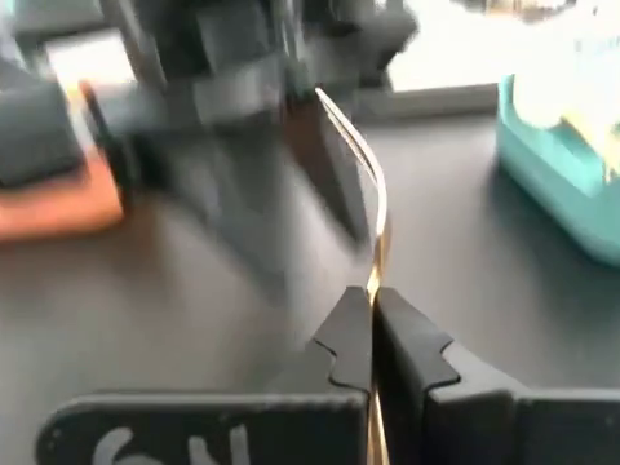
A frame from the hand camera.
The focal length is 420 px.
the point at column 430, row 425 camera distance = 0.059 m
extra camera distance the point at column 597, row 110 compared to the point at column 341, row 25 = 0.185 m
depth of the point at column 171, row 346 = 0.254 m
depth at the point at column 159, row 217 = 0.356 m
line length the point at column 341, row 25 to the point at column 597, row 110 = 0.311 m
